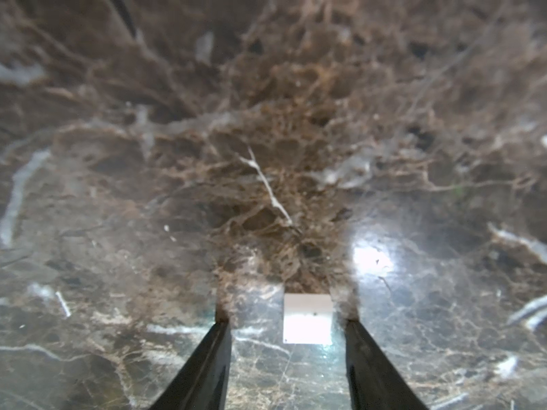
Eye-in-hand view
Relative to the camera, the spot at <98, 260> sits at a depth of 3 inches.
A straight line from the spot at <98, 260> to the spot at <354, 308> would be 4 inches long.
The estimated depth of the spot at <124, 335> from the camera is 4 inches.
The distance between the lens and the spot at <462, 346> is 4 inches.
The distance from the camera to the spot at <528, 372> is 4 inches.
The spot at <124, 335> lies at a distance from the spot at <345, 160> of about 4 inches.
